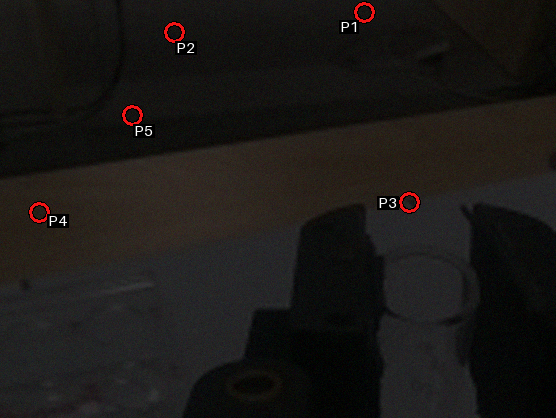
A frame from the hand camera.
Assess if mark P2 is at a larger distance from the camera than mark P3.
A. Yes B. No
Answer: A
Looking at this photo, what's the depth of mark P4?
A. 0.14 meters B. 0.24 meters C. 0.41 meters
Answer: C
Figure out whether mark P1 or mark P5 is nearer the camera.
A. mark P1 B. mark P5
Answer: B
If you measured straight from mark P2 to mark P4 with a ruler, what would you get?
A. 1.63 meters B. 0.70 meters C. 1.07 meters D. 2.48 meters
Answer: A
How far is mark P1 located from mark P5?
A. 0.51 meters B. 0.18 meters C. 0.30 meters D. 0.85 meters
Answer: D
